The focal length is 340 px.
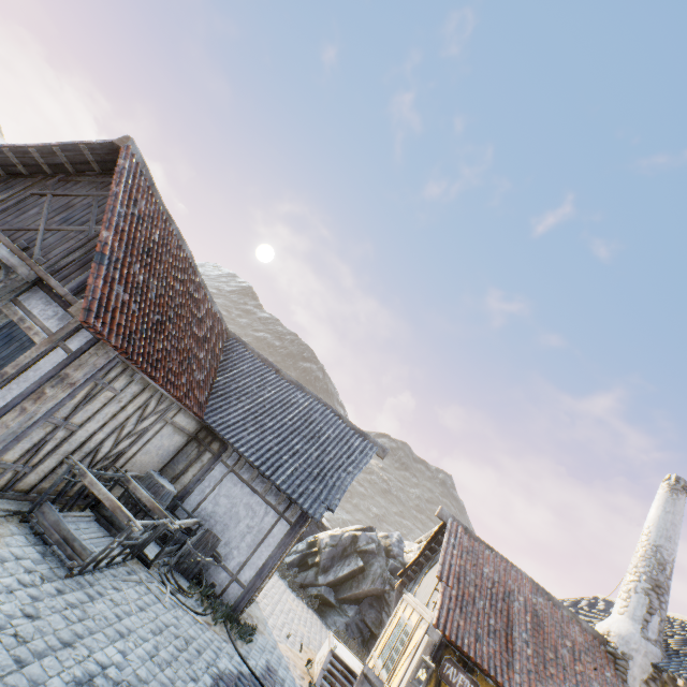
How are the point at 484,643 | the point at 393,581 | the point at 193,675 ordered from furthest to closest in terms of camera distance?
1. the point at 393,581
2. the point at 484,643
3. the point at 193,675

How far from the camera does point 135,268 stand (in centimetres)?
666

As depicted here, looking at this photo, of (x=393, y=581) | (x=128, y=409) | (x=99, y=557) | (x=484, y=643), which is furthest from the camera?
(x=393, y=581)

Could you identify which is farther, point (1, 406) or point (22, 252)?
point (22, 252)

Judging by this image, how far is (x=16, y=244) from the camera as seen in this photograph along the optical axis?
637 centimetres

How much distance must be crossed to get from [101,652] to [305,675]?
6.50 metres

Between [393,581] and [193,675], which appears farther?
[393,581]

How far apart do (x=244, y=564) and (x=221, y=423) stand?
3684mm

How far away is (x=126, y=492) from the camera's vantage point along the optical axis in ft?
26.1

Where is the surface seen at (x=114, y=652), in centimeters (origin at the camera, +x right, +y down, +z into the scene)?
(-322, 433, 482)

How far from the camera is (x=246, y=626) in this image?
27.7 ft

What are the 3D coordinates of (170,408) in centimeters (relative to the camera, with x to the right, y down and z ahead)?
(-421, 158, 834)

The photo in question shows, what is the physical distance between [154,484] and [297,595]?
10520 mm

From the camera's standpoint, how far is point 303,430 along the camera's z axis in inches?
438

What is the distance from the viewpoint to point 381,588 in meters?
16.2

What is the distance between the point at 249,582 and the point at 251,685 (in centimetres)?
225

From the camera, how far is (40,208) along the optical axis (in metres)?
6.87

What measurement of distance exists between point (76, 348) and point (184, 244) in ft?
15.2

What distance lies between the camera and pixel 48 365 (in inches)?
222

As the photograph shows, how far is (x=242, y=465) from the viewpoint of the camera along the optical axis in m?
9.93

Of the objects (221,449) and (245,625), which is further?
(221,449)

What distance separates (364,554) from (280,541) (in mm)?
10645

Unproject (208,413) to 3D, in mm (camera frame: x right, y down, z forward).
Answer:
(-3922, 2047, 10000)
